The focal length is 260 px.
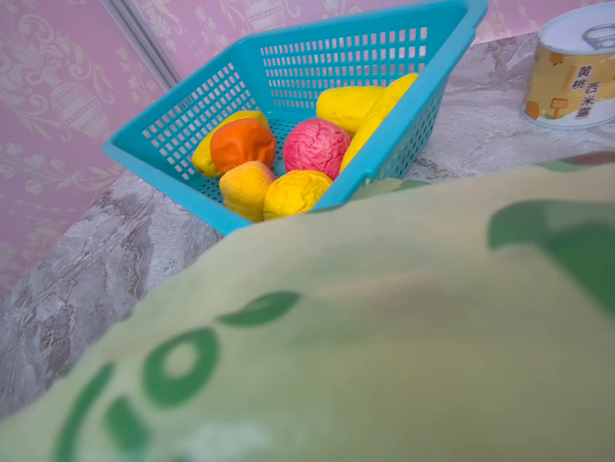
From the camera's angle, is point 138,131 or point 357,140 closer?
point 357,140

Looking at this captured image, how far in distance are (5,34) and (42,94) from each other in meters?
0.085

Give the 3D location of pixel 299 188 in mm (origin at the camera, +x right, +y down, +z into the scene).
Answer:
(-6, -30, 194)

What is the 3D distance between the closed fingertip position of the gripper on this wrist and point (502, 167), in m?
0.238

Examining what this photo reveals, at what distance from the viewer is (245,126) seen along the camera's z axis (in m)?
0.292

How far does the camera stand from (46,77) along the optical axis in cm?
47.4

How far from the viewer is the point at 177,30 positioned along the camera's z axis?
0.560 meters

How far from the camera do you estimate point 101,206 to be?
1.556ft

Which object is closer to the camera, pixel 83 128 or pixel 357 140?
pixel 357 140

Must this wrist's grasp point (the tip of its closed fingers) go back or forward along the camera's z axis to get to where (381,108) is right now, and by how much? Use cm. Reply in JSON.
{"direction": "forward", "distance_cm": 12.0}

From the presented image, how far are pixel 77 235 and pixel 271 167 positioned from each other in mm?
364

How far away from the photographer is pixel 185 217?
35.8cm

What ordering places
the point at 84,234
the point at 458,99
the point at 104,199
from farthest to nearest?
the point at 104,199, the point at 84,234, the point at 458,99

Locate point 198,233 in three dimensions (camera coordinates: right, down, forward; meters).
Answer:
(-0.135, 0.003, 0.325)

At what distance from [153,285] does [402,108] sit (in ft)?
0.991

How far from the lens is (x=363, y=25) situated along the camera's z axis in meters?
0.267

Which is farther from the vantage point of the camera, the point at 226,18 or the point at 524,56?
the point at 226,18

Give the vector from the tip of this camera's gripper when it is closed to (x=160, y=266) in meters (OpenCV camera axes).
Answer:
(-0.176, -0.009, 0.219)

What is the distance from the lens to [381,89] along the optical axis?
0.269 metres

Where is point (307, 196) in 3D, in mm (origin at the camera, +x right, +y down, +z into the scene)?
(0, -24, 192)

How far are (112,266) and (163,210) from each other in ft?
0.309

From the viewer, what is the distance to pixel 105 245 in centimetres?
38.9

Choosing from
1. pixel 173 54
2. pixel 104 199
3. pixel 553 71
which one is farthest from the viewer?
pixel 173 54

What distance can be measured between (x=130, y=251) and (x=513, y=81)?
1.681ft

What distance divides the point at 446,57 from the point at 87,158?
66.0 centimetres

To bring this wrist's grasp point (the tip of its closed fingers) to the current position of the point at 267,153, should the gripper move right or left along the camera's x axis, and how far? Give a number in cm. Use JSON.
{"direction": "left", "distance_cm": 4.9}

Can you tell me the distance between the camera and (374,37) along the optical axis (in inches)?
10.48
